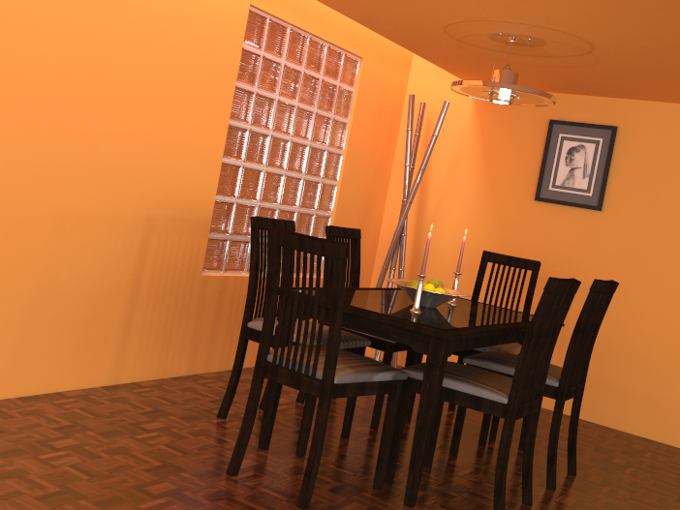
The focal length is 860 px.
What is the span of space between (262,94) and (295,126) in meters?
0.34

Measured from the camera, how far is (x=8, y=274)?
116 inches

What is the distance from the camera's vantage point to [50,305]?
3.14 m

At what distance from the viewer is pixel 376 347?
3664mm

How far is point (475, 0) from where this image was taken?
10.2ft

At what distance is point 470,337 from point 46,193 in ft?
5.13

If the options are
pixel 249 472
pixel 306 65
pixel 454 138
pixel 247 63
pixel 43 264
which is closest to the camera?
pixel 249 472

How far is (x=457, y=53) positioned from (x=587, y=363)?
159cm

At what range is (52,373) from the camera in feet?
10.6

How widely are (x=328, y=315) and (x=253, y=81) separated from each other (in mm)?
1473

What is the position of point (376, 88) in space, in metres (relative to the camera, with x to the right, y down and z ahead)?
(0.21, -0.96, 4.93)

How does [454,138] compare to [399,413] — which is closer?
[399,413]

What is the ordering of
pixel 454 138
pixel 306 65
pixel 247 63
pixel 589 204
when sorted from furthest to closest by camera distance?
pixel 454 138 > pixel 589 204 > pixel 306 65 > pixel 247 63

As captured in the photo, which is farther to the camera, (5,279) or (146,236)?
(146,236)

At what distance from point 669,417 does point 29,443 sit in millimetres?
3211

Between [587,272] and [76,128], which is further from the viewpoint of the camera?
[587,272]

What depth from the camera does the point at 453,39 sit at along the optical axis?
3829 millimetres

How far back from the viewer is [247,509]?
2486 mm

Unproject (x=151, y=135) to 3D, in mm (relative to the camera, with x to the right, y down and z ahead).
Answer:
(-764, -483, 3426)

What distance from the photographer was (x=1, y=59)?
2.75 metres

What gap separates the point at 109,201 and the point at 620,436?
2802mm

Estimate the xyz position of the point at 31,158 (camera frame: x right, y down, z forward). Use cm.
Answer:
(-108, -34, 293)

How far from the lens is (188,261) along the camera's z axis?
3784 mm
